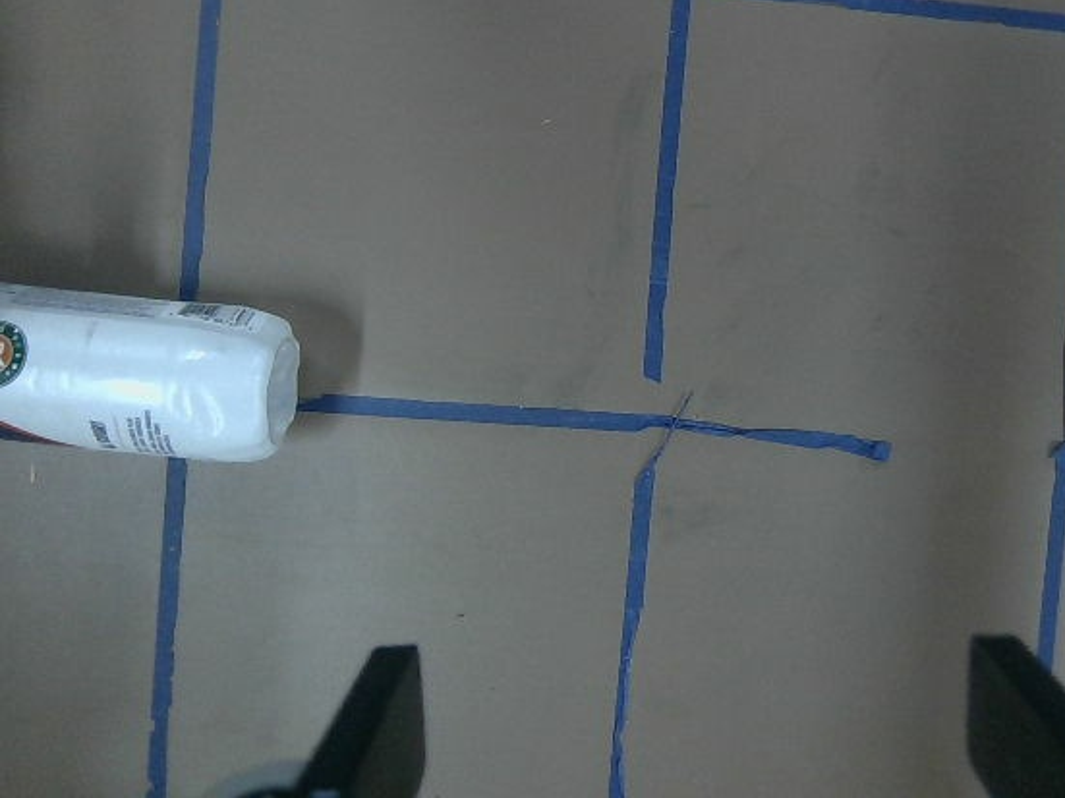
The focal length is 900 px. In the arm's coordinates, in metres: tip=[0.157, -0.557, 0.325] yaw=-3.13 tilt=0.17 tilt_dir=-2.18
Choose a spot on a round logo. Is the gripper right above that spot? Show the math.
Round logo: pixel (10, 335)
Going straight down, the gripper lands at: (593, 464)
Offset right in the image: about -0.258 m
Offset up in the image: about 0.073 m
Image right, in the arm's axes = (cos(yaw), sin(yaw)) = (cos(-3.13), sin(-3.13)) = (-1.000, -0.012)
Image up, in the arm's axes = (-sin(yaw), cos(yaw)) = (0.012, -1.000)
Move = offset right * image right + offset up * image up = -0.258 * (-1.000, -0.012) + 0.073 * (0.012, -1.000) = (0.259, -0.070) m
Goal = tip + move = (0.157, -0.557) + (0.259, -0.070) = (0.416, -0.627) m
Length of the move = sqrt(0.259^2 + (-0.070)^2) = 0.268 m
Lined up (within 0.02 m)? 0.268 >= 0.02, so no
